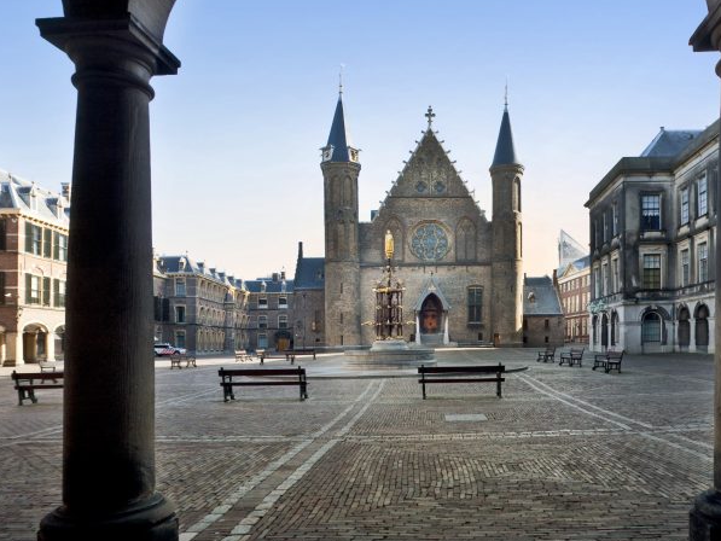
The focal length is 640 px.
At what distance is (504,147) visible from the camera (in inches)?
2343

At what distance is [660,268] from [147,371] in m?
43.5

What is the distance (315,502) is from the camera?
5910 millimetres

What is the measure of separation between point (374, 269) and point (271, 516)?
5359 cm

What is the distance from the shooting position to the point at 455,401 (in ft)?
46.0

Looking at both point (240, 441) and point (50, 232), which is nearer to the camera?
point (240, 441)

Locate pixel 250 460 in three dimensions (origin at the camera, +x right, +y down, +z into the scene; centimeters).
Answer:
(-134, 235, 804)

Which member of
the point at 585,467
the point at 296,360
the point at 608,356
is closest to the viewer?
the point at 585,467

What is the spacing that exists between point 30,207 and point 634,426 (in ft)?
144

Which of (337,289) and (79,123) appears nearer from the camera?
(79,123)

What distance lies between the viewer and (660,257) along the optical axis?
138 ft

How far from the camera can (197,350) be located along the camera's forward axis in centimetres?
7520

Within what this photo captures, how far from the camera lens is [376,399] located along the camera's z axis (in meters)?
15.2

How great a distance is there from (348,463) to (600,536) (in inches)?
141

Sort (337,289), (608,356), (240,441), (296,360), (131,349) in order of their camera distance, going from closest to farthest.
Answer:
(131,349), (240,441), (608,356), (296,360), (337,289)

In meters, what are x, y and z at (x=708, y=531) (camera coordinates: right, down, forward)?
(1.98, 1.49, 3.46)

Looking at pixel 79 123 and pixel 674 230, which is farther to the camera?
pixel 674 230

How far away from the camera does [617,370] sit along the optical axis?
73.7 feet

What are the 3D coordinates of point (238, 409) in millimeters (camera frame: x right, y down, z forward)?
(-2536, 2948, 13776)

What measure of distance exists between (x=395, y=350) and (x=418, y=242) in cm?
3063

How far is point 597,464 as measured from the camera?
281 inches

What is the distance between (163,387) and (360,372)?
6886mm

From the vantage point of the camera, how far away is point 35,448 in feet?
31.2
